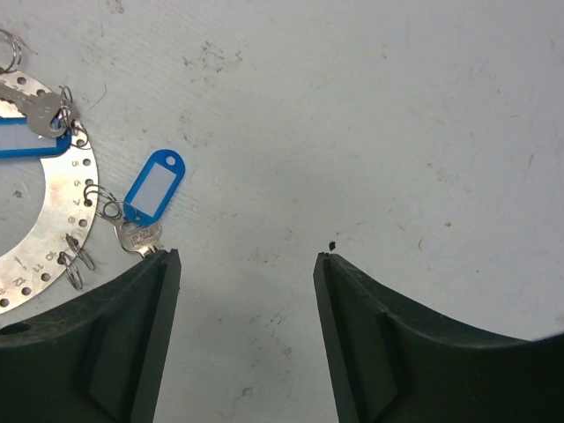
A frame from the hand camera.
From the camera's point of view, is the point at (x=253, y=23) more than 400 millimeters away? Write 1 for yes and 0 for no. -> 0
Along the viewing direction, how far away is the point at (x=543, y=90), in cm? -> 33.9 centimeters
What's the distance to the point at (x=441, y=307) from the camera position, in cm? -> 28.3 centimeters
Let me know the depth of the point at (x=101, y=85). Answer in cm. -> 21.4 centimeters
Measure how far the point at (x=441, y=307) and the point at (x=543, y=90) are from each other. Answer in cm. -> 21.1 centimeters
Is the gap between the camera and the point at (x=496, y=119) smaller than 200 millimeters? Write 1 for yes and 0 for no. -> 0
